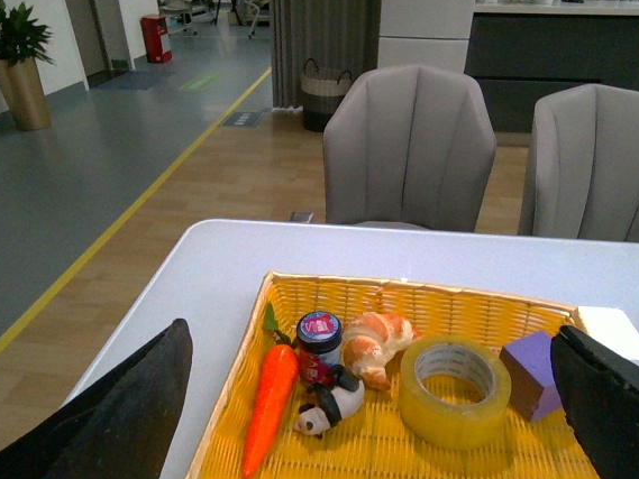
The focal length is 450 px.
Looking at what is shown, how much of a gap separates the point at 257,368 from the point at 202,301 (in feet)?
0.70

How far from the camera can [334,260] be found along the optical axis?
0.74m

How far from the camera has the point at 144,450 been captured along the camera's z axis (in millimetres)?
80

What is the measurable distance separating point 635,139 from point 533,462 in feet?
3.01

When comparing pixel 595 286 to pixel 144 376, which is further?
pixel 595 286

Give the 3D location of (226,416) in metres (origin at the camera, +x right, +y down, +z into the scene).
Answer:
(-0.084, 0.160, 0.403)

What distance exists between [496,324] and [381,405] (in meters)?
0.18

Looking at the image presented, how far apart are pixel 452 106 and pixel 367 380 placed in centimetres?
75.2

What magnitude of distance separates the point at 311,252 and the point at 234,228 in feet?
0.54

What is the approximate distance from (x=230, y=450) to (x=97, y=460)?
0.37 m

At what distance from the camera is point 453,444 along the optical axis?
0.42 metres

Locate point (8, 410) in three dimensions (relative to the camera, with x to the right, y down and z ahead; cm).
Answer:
(-93.5, 51.3, 134.3)

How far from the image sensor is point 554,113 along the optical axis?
39.54 inches

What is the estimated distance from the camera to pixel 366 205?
3.818 feet

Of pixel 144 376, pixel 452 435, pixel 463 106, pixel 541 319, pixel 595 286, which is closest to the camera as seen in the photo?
pixel 144 376

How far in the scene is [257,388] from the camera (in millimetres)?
457

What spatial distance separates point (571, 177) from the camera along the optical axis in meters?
1.03

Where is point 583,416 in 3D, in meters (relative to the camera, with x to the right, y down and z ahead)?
(0.051, 0.034, 0.085)

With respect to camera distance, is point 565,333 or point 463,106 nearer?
point 565,333

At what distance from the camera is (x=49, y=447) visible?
63 mm

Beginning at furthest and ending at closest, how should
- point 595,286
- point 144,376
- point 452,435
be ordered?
point 595,286 → point 452,435 → point 144,376

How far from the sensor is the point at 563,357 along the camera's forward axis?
0.307 feet

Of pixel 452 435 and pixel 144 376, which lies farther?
pixel 452 435
